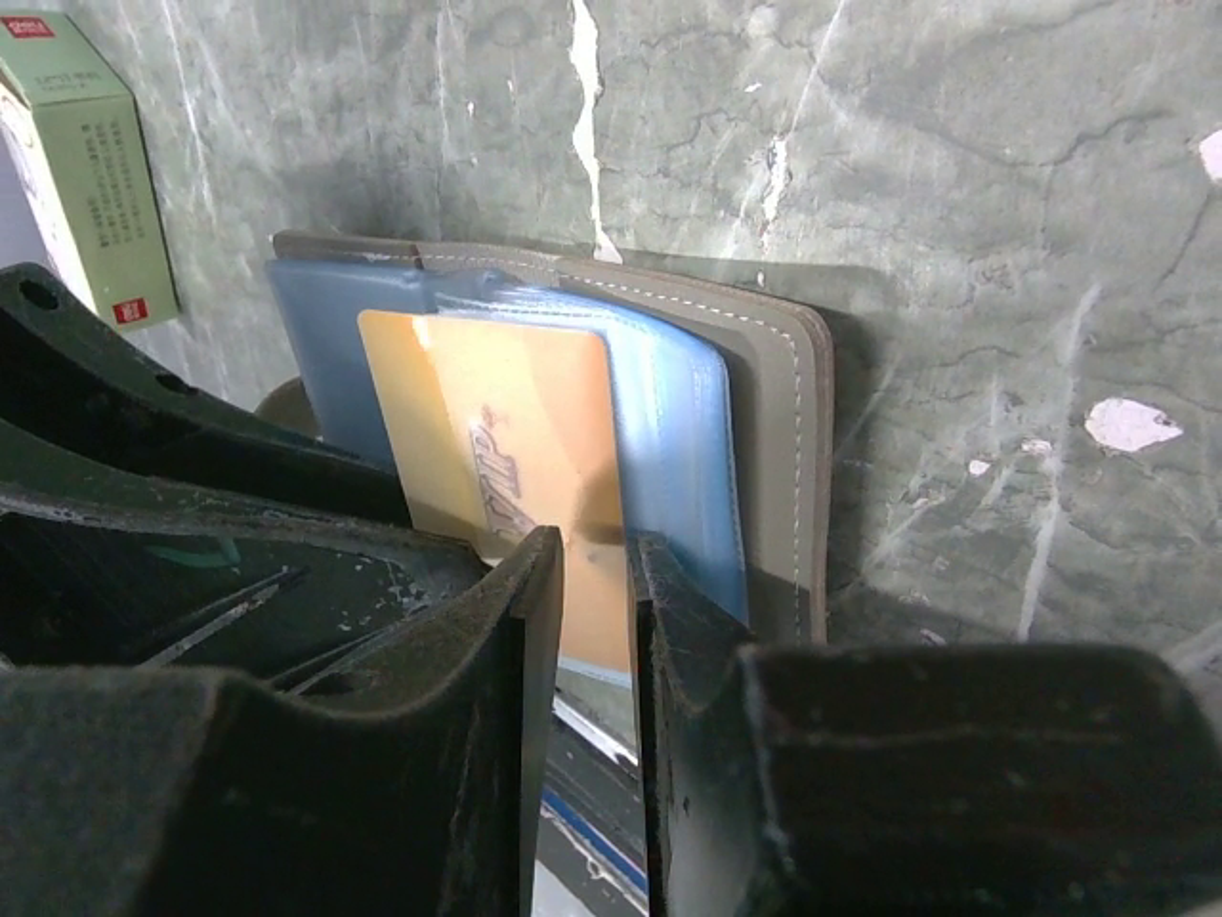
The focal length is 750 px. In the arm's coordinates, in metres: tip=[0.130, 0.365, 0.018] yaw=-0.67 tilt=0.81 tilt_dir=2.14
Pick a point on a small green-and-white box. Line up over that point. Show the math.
Small green-and-white box: at (69, 123)
Spot straight below the gripper: (610, 537)
Offset right in the image ≈ -0.251 m
Offset up in the image ≈ 0.040 m
Image right, in the arm's axes = (cos(yaw), sin(yaw)) = (cos(-0.67), sin(-0.67)) = (0.784, -0.621)
Image up, in the arm's axes = (-sin(yaw), cos(yaw)) = (0.621, 0.784)
Move = offset right · image right + offset up · image up = -0.251 · (0.784, -0.621) + 0.040 · (0.621, 0.784) = (-0.172, 0.187) m
Goal = tip + move = (0.130, 0.365) + (-0.172, 0.187) = (-0.042, 0.552) m
Distance to move = √((-0.172)² + 0.187²) = 0.254 m
Lined up already (within 0.02 m)? 0.254 ≥ 0.02, so no
